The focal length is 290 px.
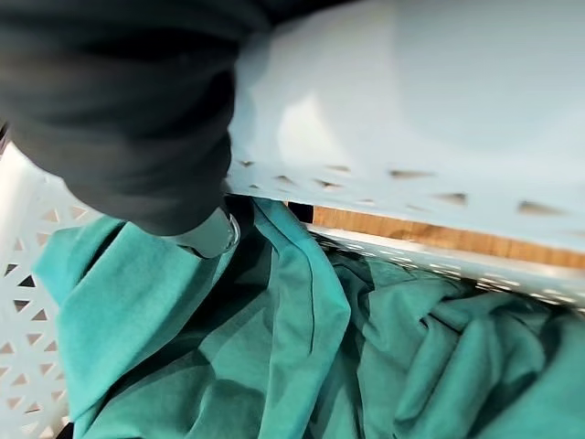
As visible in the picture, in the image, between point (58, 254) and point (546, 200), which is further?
point (58, 254)

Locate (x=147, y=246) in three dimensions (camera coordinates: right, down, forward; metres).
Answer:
(-0.049, 0.005, 0.109)

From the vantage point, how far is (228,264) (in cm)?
12.3

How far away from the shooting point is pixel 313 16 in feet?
0.141

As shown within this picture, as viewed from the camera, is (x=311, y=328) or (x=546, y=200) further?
(x=311, y=328)

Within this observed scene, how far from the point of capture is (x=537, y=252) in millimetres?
84

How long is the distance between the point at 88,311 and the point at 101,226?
0.035 metres

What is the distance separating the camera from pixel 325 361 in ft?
0.366

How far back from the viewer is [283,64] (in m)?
0.051

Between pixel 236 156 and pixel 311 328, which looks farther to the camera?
pixel 311 328

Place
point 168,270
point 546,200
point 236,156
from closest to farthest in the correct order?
1. point 546,200
2. point 236,156
3. point 168,270

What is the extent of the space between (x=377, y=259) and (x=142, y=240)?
0.322ft

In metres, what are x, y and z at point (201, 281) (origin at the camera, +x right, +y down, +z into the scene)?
(-0.030, 0.019, 0.114)

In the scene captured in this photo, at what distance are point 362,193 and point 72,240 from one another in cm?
12.5

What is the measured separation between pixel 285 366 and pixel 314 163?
84mm

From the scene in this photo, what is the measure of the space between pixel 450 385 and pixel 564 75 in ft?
0.330

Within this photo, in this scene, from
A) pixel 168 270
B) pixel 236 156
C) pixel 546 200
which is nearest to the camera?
pixel 546 200

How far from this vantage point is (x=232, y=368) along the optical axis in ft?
0.409

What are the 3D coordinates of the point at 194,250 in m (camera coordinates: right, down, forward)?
(-0.026, 0.005, 0.090)

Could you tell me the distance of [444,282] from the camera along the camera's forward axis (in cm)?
11.8

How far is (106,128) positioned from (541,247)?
0.366 feet

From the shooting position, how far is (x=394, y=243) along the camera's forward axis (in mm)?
104

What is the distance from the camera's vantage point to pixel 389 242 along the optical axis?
0.104m
